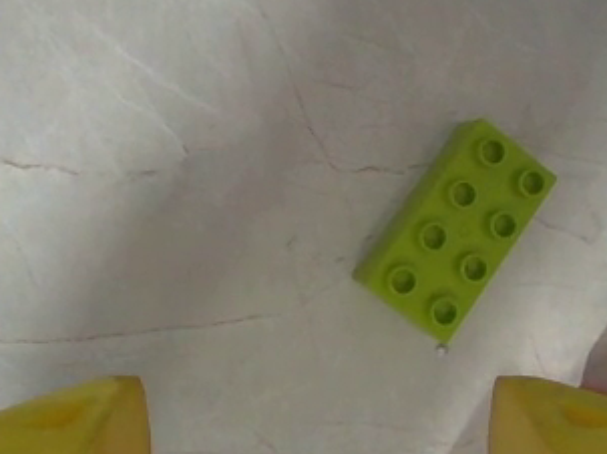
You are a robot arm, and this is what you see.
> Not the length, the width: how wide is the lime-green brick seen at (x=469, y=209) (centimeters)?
3.4 centimeters.
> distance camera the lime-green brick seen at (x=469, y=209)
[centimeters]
24.1 centimeters.
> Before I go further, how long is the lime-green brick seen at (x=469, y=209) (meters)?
0.063 meters.
